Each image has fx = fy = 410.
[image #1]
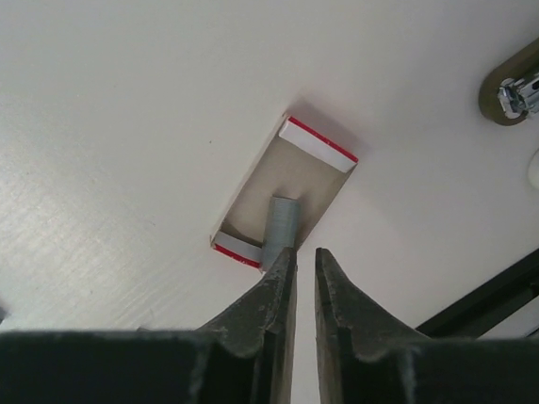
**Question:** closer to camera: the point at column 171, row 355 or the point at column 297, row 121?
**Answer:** The point at column 171, row 355.

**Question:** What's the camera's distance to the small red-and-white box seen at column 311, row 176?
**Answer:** About 7.3 inches.

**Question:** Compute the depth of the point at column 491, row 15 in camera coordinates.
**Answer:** About 6.4 inches.

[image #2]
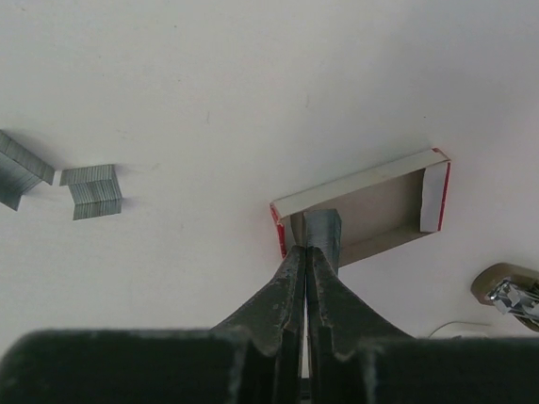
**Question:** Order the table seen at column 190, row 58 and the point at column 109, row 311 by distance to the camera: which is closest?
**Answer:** The table seen at column 190, row 58.

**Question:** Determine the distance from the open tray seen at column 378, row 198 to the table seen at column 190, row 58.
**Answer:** About 3.3 inches.

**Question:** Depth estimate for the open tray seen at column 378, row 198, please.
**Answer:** About 6.0 inches.

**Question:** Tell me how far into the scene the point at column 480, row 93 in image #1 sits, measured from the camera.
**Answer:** About 6.9 inches.

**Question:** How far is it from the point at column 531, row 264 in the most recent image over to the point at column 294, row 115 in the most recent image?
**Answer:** About 7.7 inches.

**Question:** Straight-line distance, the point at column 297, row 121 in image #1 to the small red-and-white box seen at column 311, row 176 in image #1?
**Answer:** About 1.0 inches.

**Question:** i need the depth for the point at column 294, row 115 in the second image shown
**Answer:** About 5.0 inches.

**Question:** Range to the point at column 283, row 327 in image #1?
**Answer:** About 3.2 inches.

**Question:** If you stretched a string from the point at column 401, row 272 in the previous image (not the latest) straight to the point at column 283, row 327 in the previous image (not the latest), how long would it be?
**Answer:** About 6.0 inches.

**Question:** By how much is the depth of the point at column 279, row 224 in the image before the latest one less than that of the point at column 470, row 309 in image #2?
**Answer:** 1.9 inches.

